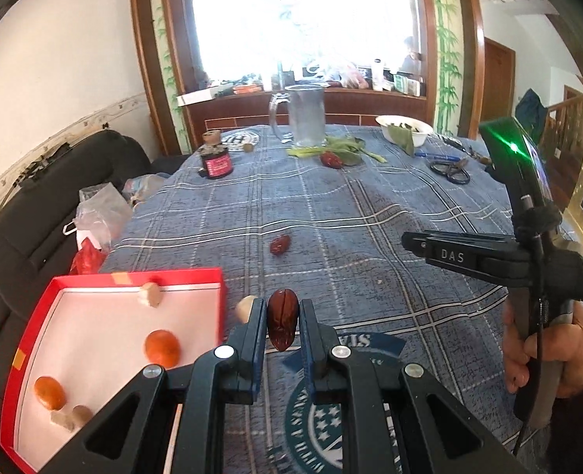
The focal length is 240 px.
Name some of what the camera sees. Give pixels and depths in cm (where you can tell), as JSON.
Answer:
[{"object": "red tray", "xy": [31, 343]}, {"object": "dark red date", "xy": [282, 324], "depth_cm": 11.0}, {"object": "blue plaid tablecloth", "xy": [363, 214], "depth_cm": 32.2}]

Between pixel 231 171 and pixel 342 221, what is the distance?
0.848ft

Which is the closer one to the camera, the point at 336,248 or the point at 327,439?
the point at 327,439

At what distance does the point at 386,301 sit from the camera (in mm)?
215

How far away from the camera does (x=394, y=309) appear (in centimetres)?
20.7

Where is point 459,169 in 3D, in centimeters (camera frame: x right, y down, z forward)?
(37.4, -15.2, 42.6)

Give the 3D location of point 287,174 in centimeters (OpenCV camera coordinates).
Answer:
(-0.6, -11.2, 42.6)

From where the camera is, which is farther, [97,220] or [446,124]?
[446,124]

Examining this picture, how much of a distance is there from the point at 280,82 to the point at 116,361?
3.982 ft

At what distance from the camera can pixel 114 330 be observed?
186 mm

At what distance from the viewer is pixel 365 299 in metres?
0.219

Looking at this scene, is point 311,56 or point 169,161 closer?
point 311,56

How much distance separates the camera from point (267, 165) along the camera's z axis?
463 millimetres

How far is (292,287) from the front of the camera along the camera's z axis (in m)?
0.238

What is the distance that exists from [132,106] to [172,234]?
1491mm

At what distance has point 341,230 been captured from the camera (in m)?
0.299

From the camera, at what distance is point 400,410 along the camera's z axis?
5.3 cm

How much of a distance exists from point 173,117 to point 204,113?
0.368m
